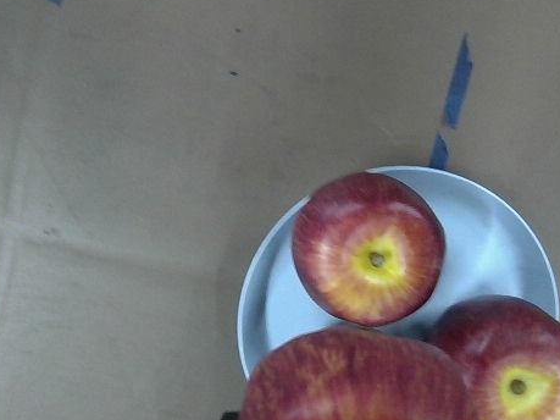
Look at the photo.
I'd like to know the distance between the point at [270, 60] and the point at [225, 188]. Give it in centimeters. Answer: Around 7.8 cm, point to point.
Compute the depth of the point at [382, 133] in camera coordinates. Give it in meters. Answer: Estimated at 0.327 m.
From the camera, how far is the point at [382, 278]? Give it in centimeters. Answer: 26.3 cm or so.
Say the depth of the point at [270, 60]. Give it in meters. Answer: It's roughly 0.326 m from the lens.
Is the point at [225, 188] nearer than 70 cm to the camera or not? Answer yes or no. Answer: yes
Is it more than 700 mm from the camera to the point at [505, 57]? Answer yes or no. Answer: no
